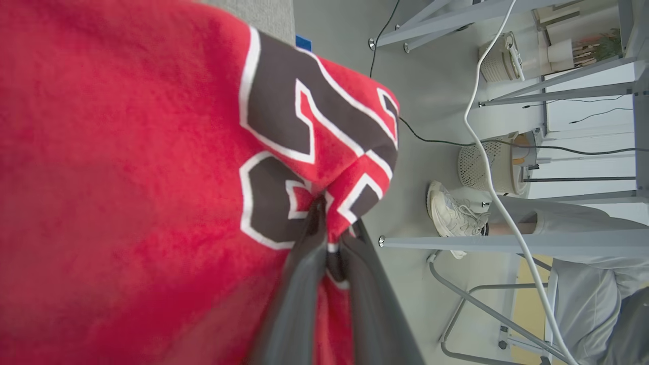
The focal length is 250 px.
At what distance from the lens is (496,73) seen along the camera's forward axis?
3.414ft

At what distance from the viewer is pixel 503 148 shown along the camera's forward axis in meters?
0.81

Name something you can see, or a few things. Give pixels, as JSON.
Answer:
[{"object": "garment", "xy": [127, 152]}]
